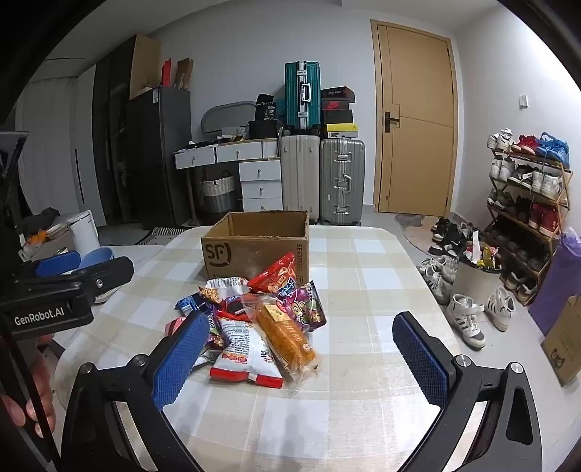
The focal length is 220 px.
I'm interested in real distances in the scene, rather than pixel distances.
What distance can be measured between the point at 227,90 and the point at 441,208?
2888 millimetres

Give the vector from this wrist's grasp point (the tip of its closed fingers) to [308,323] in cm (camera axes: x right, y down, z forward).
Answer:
(1.1, 7.6, 20.8)

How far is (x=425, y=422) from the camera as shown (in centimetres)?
19.6

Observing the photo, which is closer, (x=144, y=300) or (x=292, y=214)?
(x=144, y=300)

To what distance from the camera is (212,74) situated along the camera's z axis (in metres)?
1.785

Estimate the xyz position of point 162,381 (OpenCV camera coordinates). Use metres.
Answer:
(-0.057, 0.054, 0.068)

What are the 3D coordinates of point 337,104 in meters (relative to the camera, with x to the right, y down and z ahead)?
(0.338, -1.329, 1.681)

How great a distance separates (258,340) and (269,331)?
0.81 inches

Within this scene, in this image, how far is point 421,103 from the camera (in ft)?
5.965

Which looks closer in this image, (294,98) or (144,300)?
(144,300)

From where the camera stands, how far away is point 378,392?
0.829 feet

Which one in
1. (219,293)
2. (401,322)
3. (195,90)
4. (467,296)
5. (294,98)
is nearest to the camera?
(401,322)

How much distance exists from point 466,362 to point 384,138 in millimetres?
2525

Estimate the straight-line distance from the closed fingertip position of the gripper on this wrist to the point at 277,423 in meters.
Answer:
0.202

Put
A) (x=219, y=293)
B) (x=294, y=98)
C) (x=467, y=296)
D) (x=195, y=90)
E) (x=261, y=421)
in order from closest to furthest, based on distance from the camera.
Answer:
(x=261, y=421)
(x=219, y=293)
(x=467, y=296)
(x=294, y=98)
(x=195, y=90)

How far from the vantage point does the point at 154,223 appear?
217.8cm

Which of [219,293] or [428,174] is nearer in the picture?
[219,293]

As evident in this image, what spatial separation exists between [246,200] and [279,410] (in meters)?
1.968

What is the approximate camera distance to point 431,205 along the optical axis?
7.779ft

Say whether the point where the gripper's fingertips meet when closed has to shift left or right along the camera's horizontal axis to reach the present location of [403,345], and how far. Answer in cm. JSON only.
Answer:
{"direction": "right", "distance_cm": 5.1}

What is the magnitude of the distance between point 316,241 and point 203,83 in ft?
8.286

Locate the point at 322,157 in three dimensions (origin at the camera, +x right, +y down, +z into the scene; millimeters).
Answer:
(189, -786, 1754)

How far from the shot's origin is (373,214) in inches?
91.96

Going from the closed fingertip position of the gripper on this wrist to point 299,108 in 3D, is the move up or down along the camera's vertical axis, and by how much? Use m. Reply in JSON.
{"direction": "up", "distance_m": 1.253}

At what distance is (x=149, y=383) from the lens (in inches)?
2.36

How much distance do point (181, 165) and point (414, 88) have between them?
2.614 metres

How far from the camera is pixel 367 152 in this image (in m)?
2.171
